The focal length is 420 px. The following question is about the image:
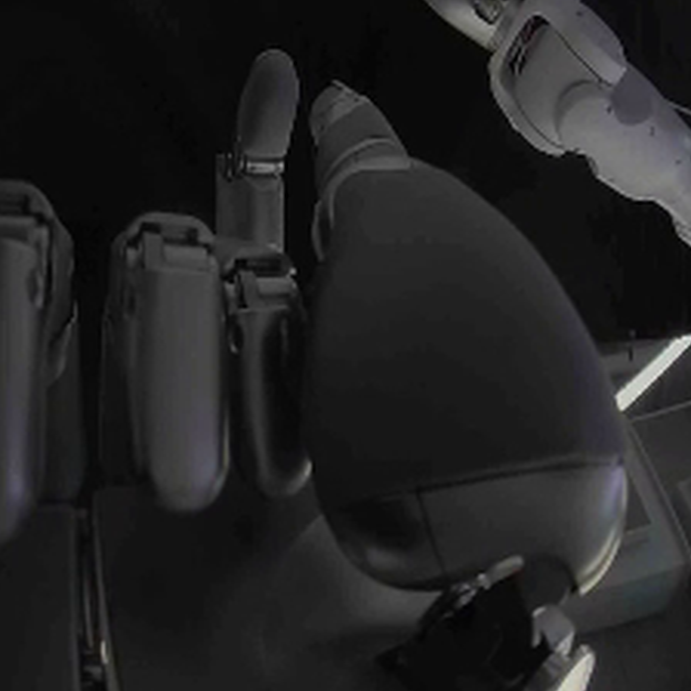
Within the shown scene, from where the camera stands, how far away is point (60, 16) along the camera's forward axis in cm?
26.1

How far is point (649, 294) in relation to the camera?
1198 mm

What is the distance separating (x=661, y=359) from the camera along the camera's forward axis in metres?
1.702

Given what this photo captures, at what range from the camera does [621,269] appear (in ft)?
3.782

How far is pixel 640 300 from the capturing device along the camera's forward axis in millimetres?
1214
